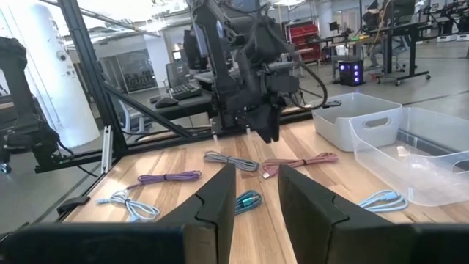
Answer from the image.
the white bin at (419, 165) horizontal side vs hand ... right
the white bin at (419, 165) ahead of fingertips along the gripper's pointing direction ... 19.0 cm
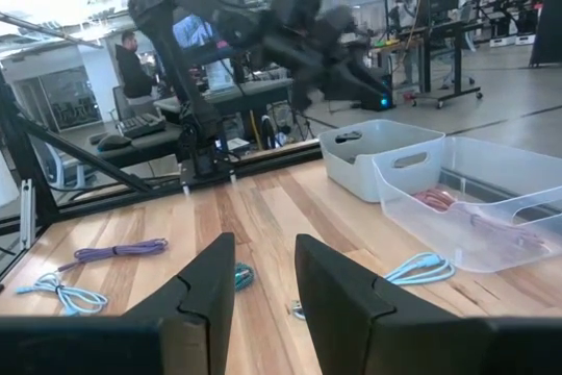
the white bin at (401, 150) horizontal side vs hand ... right
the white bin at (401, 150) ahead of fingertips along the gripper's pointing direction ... 38.0 cm
